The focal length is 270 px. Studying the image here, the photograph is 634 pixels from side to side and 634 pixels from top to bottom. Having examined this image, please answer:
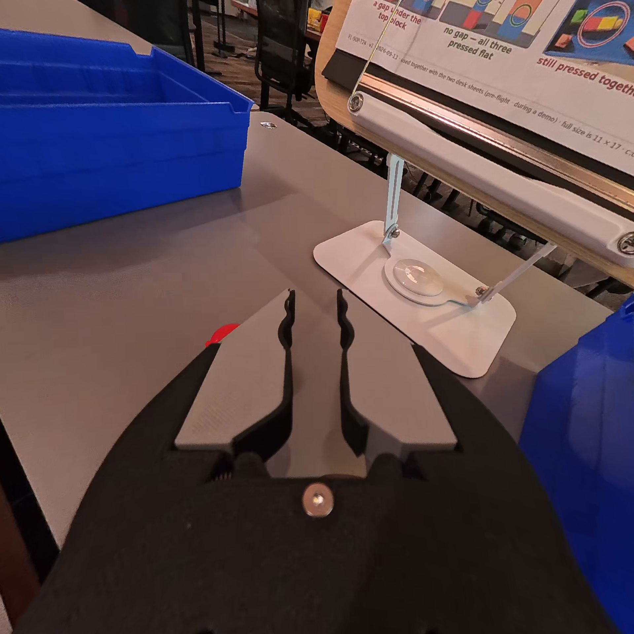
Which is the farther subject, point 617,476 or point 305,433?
point 305,433

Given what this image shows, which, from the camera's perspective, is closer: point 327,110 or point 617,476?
point 617,476

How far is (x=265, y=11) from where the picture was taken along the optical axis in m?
2.045

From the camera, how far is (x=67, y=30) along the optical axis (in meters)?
0.682

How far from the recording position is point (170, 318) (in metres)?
0.222

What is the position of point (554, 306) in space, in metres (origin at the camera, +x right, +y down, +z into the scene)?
(0.323, -0.014, 0.361)

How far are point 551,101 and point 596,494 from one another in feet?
0.682

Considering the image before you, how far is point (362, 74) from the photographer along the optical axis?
0.619 ft

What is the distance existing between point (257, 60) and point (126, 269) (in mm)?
3091

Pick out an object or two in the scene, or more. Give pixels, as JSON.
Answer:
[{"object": "red block", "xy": [220, 334]}]

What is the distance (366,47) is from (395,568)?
0.293 m

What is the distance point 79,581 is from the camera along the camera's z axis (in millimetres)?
43

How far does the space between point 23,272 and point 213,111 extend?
0.231 meters

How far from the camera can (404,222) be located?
16.66 inches

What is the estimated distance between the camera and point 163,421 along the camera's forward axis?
0.222 ft

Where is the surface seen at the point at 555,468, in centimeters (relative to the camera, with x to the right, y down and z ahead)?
(14.3, 9.0, 15.9)

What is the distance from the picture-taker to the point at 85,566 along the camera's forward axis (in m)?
0.045

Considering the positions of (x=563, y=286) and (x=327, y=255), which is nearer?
(x=327, y=255)
